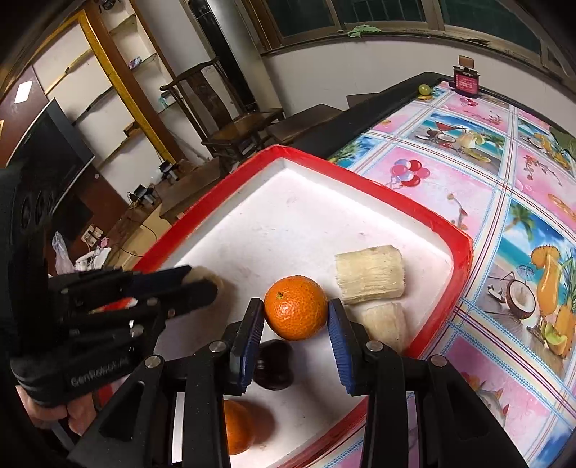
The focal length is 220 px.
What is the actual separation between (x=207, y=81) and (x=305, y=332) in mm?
1777

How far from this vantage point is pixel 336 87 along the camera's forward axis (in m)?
1.24

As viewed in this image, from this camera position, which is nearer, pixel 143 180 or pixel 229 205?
pixel 229 205

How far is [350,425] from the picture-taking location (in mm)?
76

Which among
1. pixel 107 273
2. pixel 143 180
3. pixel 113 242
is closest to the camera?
pixel 107 273

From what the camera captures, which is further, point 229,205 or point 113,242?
point 113,242

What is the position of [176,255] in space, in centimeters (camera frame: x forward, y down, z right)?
(19.9, 0.8, -11.8)

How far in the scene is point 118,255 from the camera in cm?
123.3

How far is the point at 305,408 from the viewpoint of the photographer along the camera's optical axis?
0.11 m

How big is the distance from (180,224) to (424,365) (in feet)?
0.70

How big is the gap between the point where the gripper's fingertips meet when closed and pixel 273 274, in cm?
4.0

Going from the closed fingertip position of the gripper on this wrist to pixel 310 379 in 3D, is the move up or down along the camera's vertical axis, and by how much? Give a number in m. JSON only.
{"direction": "down", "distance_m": 0.042}

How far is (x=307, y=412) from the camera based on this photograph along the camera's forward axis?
104 mm

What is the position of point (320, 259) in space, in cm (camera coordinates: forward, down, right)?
(15.8, 0.8, 1.9)

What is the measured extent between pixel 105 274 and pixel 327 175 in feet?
0.66

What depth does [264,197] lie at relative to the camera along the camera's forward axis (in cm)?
21.5

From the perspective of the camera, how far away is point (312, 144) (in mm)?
268

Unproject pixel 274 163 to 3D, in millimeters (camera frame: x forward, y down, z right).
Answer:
(223, -89, -20)

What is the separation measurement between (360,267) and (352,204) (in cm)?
7.6

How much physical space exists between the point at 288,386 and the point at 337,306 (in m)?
0.06

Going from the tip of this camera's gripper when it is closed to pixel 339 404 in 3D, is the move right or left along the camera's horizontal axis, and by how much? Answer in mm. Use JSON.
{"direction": "right", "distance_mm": 25}

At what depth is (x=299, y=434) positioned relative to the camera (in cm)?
9.6

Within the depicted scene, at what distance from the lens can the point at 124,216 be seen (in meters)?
1.47

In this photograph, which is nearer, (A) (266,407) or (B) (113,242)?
(A) (266,407)

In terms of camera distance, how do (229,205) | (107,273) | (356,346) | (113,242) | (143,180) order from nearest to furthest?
(356,346) → (107,273) → (229,205) → (113,242) → (143,180)

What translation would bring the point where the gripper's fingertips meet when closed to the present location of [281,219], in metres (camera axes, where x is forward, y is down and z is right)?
(0.061, -0.061, -0.012)

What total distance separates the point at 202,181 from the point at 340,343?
1.04 m
